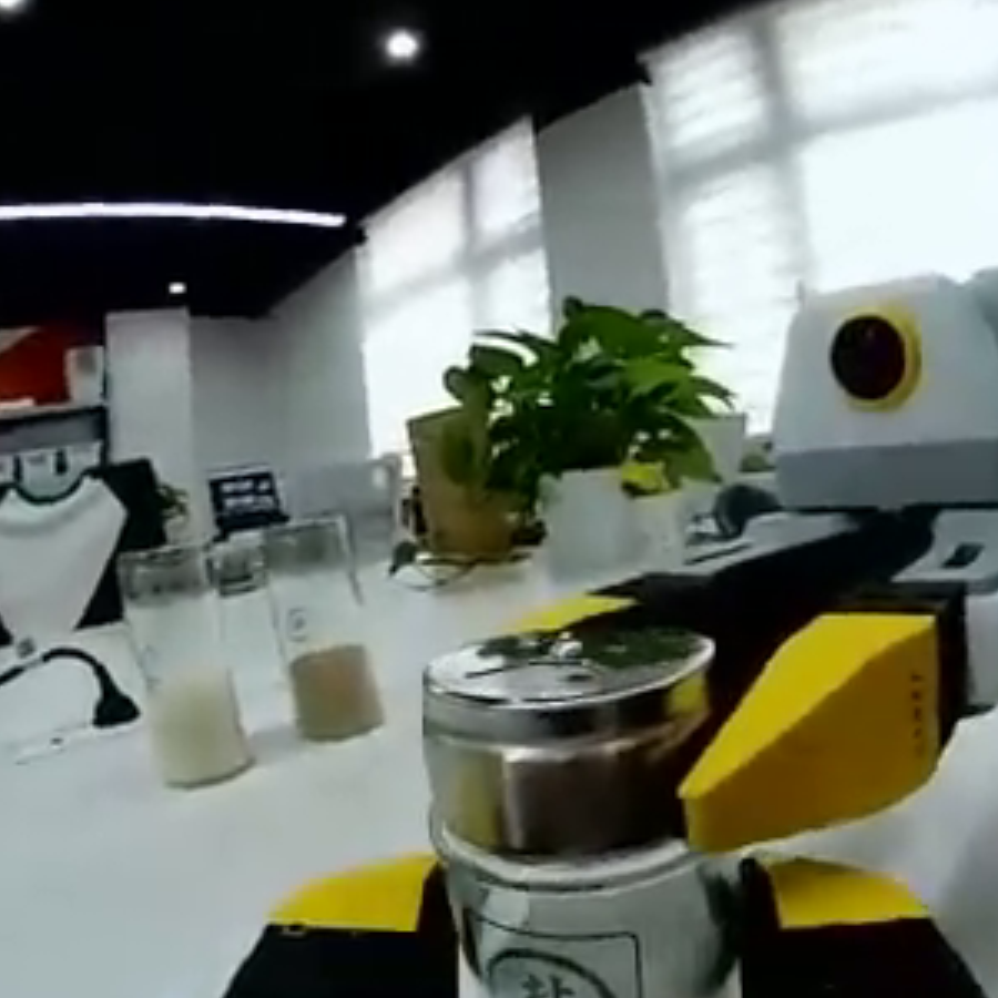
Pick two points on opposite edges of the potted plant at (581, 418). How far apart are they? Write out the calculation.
Real size ≈ 32.2 cm
Endpoints: (510, 498), (672, 317)
Size in the image = √((672 − 510)² + (498 − 317)²) = 243 px
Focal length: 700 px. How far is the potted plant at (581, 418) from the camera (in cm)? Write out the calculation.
Distance from the camera = focal length × real size / size in the image = 700 × 32.2 / 243 = 92.8 cm
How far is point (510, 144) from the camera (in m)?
3.118
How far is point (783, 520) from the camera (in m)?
0.199
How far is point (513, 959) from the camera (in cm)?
8.3
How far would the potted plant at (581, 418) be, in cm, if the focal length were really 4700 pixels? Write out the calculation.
Distance from the camera = focal length × real size / size in the image = 4700 × 32.2 / 243 = 622.8 cm
